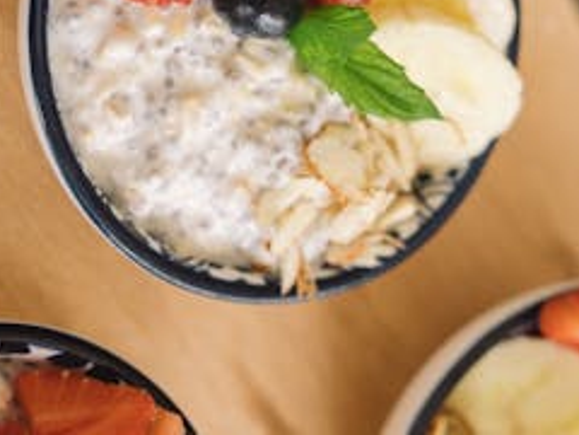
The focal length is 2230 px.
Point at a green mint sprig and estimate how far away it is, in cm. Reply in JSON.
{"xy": [358, 64], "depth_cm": 44.7}
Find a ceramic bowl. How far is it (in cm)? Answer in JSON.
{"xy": [39, 68], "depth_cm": 43.5}
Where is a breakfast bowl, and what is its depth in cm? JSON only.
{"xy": [271, 20], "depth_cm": 44.0}
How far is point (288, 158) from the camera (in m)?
0.462
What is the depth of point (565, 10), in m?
0.525
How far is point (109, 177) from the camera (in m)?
0.451
